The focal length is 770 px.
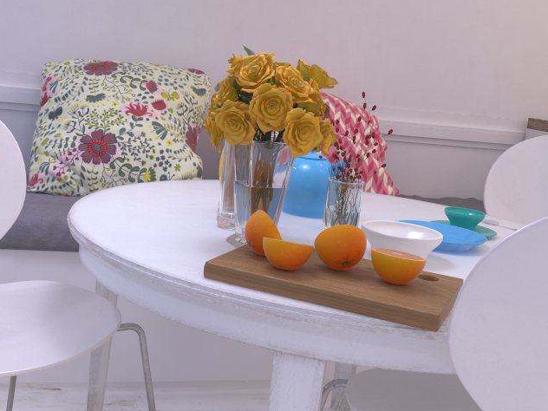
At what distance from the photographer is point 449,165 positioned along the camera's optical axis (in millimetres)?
3275

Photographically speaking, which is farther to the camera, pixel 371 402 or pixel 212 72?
pixel 212 72

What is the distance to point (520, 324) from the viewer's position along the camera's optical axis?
992 mm

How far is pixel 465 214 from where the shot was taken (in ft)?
5.53

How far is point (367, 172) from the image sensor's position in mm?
2618

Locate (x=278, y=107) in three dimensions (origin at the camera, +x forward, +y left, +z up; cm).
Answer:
(124, -1, 16)

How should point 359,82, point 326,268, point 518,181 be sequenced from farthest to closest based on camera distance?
point 359,82, point 518,181, point 326,268

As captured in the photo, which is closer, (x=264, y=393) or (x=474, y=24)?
(x=264, y=393)

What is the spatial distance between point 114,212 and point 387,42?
1854 millimetres

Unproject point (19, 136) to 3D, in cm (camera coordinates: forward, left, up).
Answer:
(270, 91, 25)

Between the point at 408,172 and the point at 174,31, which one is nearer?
the point at 174,31

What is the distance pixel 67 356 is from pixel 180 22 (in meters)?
1.78

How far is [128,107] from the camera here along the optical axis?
2416 millimetres

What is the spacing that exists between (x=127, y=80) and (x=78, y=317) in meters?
1.22

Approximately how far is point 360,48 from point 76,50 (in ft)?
3.62

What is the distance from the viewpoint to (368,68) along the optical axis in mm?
3071

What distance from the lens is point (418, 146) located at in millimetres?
3211

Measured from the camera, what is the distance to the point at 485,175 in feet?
11.0

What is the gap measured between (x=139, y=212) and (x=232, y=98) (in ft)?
1.22

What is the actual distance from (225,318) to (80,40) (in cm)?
186

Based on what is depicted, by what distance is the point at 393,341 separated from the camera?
42.6 inches

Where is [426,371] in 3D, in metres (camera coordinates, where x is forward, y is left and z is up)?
(1.10, -0.21, -0.23)

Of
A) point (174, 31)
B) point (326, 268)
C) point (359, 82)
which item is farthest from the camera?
point (359, 82)
